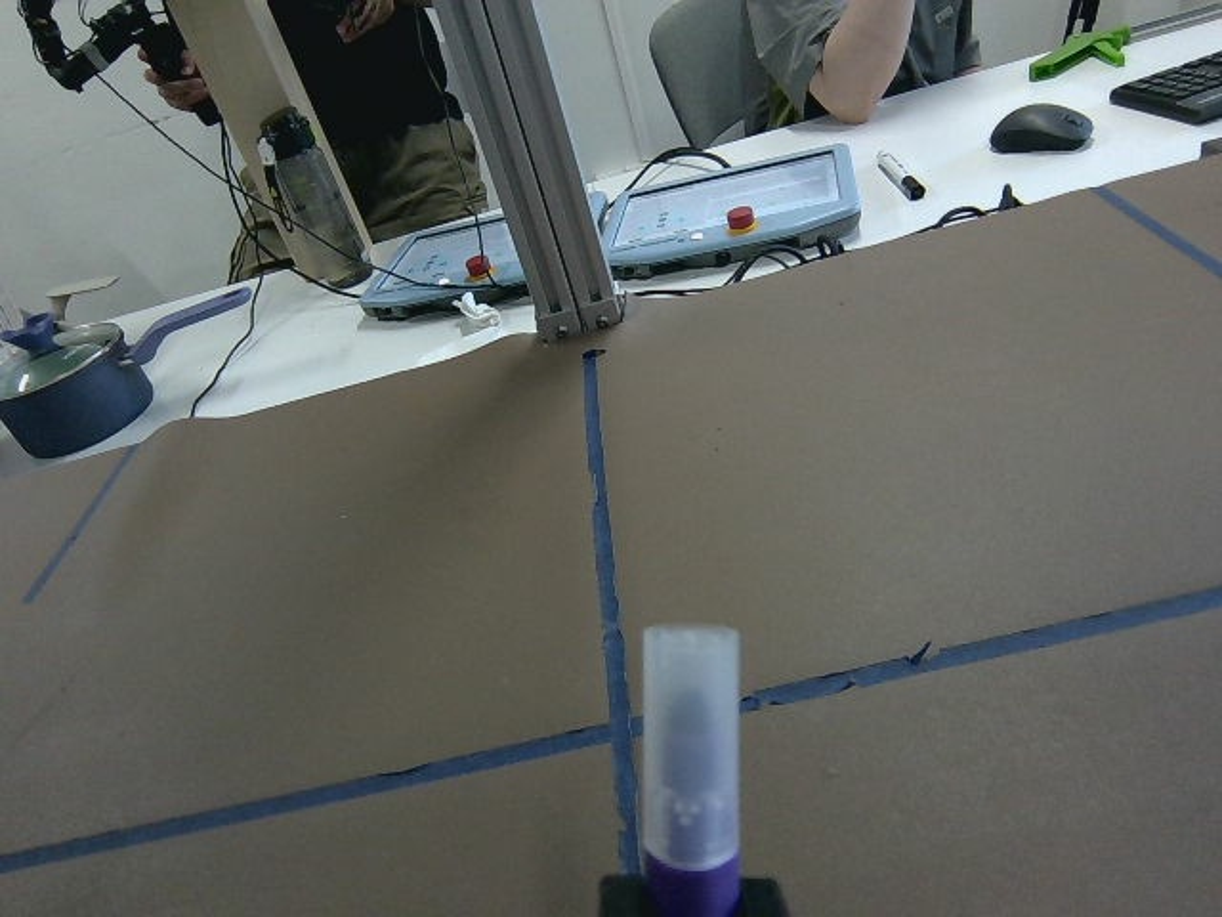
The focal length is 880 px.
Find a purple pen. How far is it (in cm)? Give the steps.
Pixel: (694, 879)
Edge pixels: (643, 772), (737, 771)
Size in pixels = sqrt((737 - 643)**2 + (772 - 771)**2) = 94 px
Real size ~ 1.5 cm
Distance = focal length * real size / size in pixels = 880 * 1.5 / 94 = 14.0 cm
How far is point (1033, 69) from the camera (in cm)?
119.4
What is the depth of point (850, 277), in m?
0.658
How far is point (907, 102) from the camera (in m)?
1.261
